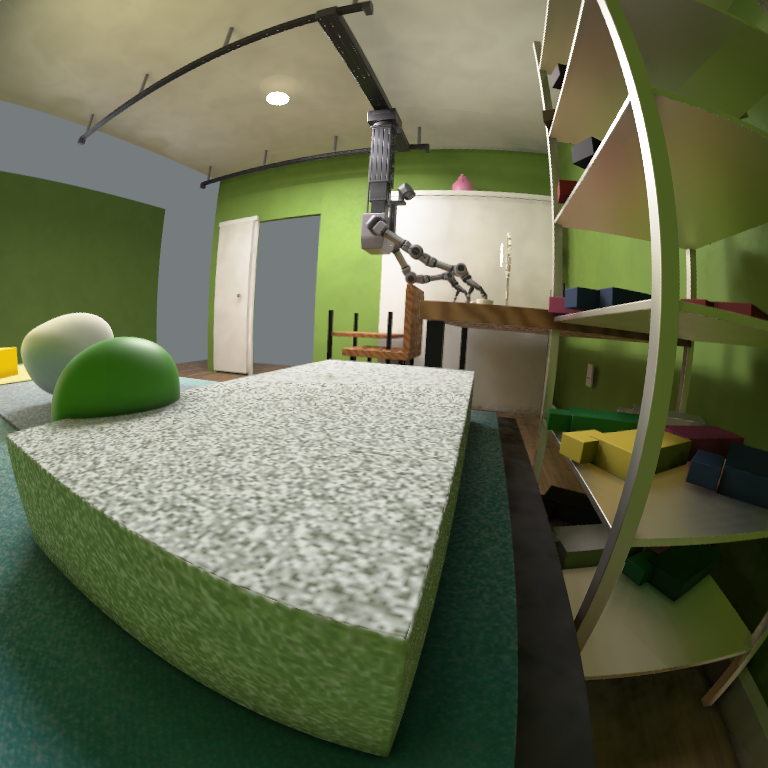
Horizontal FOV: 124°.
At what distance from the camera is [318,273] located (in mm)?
3772

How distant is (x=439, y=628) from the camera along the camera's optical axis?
22.1 cm

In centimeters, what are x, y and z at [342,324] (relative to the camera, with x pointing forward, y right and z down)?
(378.1, -45.0, -64.5)

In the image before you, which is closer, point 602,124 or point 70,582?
point 70,582

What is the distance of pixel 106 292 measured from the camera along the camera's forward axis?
4.66 meters

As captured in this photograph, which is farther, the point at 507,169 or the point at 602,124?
the point at 507,169

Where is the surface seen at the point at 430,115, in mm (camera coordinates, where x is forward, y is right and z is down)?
(2535, 420, -2425)

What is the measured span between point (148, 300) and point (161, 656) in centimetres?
724.1

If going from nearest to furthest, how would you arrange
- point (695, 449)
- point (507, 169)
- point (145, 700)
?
1. point (145, 700)
2. point (695, 449)
3. point (507, 169)

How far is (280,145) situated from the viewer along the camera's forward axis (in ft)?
10.29

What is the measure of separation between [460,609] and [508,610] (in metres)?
0.04

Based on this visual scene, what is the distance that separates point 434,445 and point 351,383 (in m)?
0.30

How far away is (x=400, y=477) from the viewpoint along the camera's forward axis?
224mm

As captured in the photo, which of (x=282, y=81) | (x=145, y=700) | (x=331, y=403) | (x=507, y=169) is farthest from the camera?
(x=507, y=169)

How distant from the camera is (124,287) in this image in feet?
16.48

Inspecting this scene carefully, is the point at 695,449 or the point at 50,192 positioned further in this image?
the point at 50,192

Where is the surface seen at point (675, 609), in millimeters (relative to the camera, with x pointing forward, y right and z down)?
(428, 580, 449)

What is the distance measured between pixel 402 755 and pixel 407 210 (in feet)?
10.97

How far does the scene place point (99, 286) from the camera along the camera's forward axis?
448.7cm

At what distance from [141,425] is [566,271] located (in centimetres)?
329.7

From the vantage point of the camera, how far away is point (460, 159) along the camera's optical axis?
315.9 cm

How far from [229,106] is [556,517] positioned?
12.019ft

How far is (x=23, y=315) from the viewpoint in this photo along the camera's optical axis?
3.16 metres
